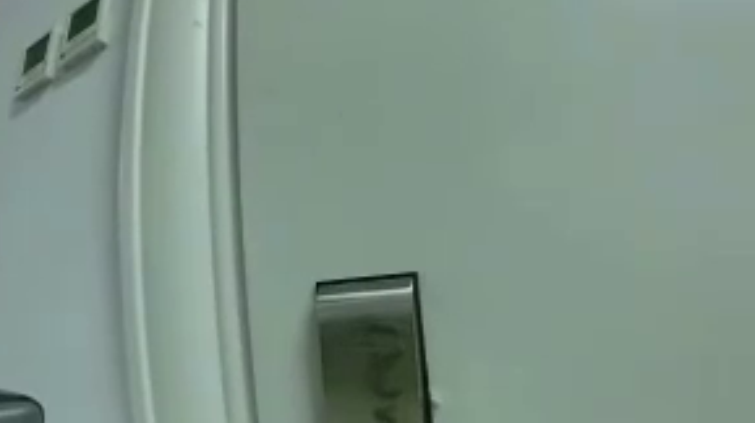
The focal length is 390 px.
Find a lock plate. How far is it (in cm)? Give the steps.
Position in the image: (372, 361)
Opposite edges: (319, 367), (424, 362)
Apparent size = sqrt((424 - 319)^2 + (367 - 362)^2) = 105 px
Real size: about 6.7 cm
Depth = focal length * real size / apparent size = 390 * 6.7 / 105 = 24.9 cm
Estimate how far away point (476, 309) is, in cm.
22.6
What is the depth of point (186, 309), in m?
0.292
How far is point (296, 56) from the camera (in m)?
0.277
